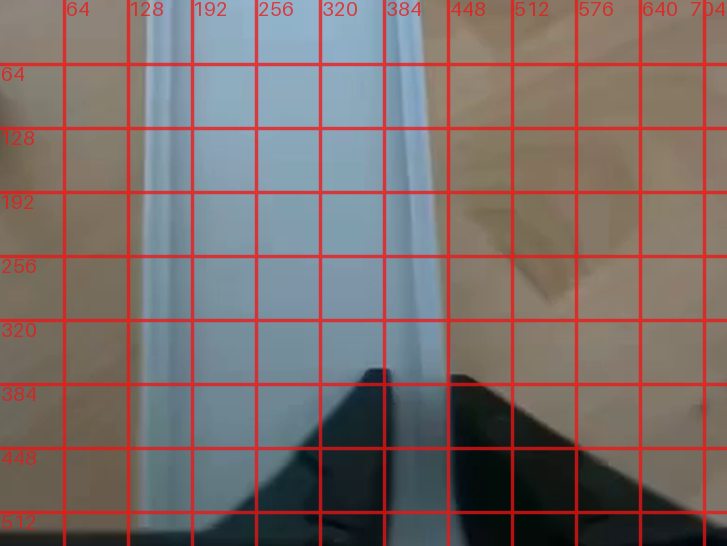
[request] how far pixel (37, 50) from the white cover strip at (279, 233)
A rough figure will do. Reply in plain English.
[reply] That's roughly 5 centimetres.
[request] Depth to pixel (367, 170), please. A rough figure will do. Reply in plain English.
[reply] It's roughly 10 centimetres from the lens.
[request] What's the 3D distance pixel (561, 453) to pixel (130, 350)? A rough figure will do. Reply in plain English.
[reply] Looks like 7 centimetres.
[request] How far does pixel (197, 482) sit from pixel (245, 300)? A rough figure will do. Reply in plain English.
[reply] The distance is about 3 centimetres.
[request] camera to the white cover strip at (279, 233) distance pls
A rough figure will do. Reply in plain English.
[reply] The camera is 10 centimetres from the white cover strip at (279, 233).
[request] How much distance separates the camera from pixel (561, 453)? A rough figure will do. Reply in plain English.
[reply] Somewhere near 7 centimetres.
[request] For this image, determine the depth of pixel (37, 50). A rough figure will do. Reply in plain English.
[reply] 11 centimetres, roughly.
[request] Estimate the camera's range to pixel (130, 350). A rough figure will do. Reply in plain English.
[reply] It's about 10 centimetres away.
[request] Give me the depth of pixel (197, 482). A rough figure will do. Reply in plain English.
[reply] The depth is 9 centimetres.
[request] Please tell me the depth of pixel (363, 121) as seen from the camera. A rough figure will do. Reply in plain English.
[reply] Its depth is about 11 centimetres.
